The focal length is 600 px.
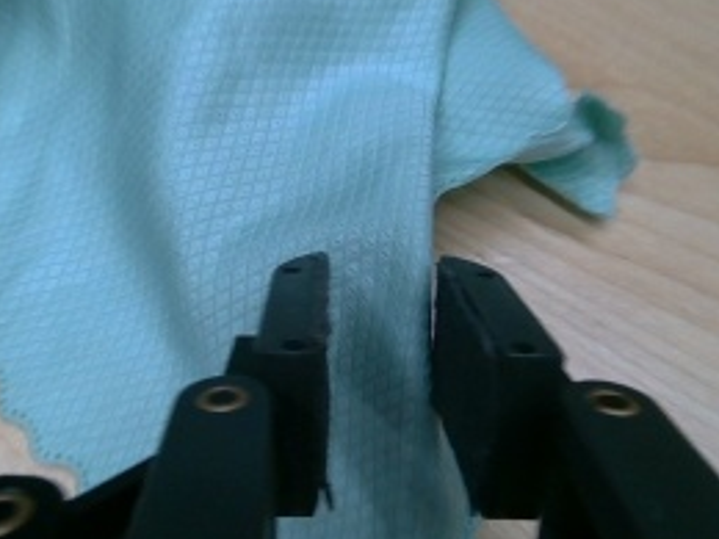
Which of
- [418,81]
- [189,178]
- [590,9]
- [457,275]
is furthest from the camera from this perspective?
[590,9]

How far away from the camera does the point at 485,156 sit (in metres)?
0.136

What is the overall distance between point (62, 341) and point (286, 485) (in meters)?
0.079

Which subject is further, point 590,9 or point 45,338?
point 590,9

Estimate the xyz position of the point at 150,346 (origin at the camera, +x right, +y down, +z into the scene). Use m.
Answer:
(-0.041, 0.015, 0.115)

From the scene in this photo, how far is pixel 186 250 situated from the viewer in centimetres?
11.4

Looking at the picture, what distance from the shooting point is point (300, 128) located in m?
0.133

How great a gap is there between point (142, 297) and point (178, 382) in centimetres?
2.1

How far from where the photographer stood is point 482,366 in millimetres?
76

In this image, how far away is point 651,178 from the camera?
0.508 ft

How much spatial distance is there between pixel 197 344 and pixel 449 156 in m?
0.069

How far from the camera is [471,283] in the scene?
0.294ft

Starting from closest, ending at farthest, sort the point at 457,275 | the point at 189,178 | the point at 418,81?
1. the point at 457,275
2. the point at 189,178
3. the point at 418,81

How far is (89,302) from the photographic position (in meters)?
0.125

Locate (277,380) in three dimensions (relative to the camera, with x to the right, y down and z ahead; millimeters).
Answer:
(-10, 13, 71)

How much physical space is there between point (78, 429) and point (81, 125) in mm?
81

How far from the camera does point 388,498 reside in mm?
92

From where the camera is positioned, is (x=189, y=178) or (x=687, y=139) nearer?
(x=189, y=178)

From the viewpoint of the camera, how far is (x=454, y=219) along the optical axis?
147mm

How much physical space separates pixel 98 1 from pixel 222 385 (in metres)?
0.127

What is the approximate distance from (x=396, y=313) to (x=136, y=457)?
0.171ft

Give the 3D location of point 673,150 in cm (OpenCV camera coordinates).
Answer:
(8.1, -3.1, 15.9)

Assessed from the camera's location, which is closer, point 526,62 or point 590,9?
point 526,62
